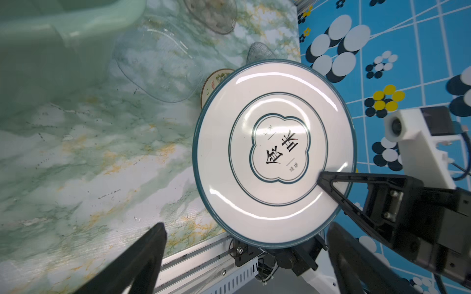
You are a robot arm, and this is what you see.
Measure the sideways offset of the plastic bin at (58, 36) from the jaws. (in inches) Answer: 4.8 in left
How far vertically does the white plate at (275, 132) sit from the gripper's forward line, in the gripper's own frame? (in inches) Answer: 0.4 in up
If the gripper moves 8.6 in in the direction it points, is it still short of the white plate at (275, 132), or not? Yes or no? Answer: no
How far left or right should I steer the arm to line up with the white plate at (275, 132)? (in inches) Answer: 1.4 in right
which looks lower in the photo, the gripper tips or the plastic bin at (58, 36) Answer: the gripper tips
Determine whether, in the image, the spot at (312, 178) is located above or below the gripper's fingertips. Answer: above
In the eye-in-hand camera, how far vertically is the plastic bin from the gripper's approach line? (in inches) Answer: 3.7 in up
